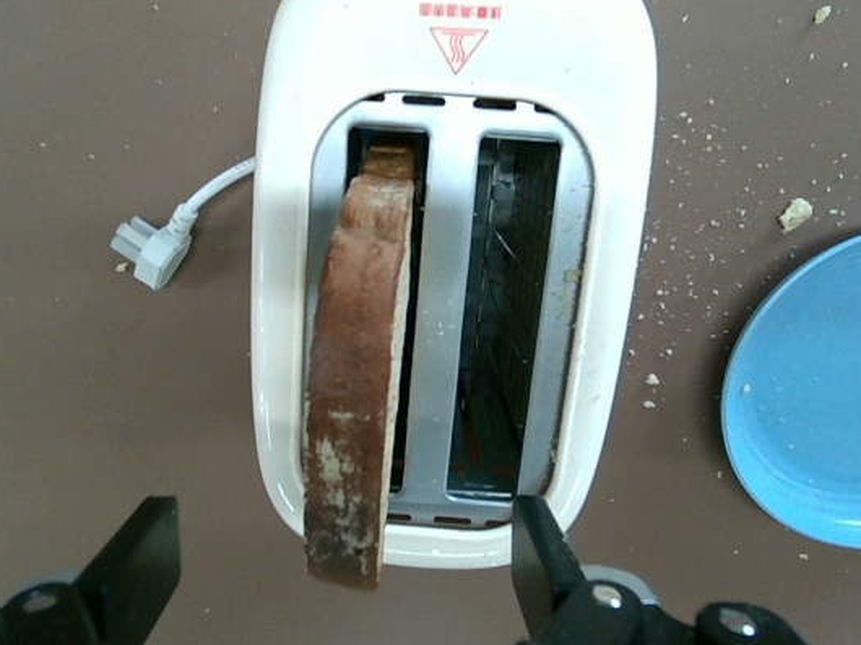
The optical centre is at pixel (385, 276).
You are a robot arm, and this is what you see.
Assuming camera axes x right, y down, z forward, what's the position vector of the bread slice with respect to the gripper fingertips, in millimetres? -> (6, -60, -23)
